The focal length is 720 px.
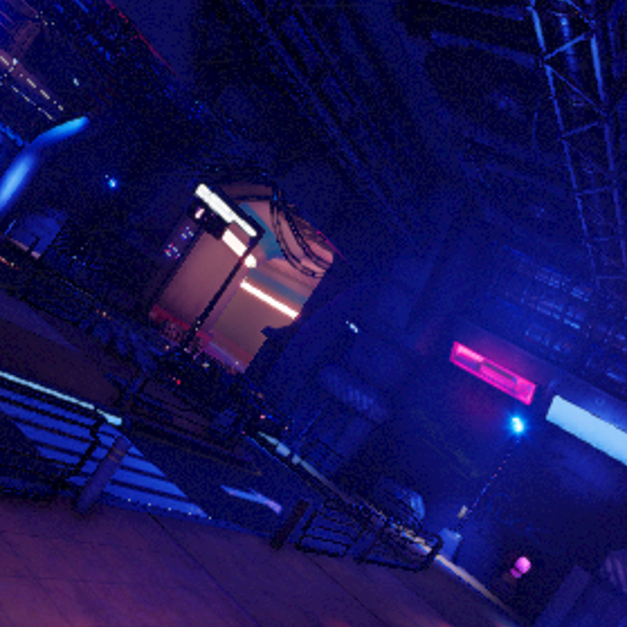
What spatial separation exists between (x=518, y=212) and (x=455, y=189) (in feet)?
12.1

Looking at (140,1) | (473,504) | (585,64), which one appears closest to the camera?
(585,64)

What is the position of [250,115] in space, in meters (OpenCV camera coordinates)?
(-2.27, -6.64, 24.37)

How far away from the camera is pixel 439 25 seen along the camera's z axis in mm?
17902

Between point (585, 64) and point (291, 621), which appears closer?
point (291, 621)

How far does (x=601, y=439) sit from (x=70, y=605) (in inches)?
1042

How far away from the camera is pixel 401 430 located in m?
32.9

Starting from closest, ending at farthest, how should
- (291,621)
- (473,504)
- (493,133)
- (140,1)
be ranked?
(291,621) → (140,1) → (493,133) → (473,504)

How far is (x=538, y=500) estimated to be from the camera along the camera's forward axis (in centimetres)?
2974

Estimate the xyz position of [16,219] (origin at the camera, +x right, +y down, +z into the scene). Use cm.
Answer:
(-1721, -540, 3965)

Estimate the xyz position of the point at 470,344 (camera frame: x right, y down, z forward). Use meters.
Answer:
(6.48, 1.40, 31.89)

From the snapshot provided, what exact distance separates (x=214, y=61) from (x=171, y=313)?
29858 millimetres

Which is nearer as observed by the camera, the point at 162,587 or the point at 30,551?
the point at 30,551

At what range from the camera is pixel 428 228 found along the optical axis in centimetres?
2901

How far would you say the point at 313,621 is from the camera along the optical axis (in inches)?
425

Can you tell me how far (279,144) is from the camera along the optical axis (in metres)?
26.1

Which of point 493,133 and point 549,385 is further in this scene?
point 549,385

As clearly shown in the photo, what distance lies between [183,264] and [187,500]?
119ft

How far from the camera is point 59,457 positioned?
10727 millimetres

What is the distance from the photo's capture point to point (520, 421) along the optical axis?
94.0 feet

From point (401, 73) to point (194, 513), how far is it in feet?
54.2

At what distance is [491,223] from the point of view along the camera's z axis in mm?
30188

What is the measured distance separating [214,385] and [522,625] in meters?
13.3
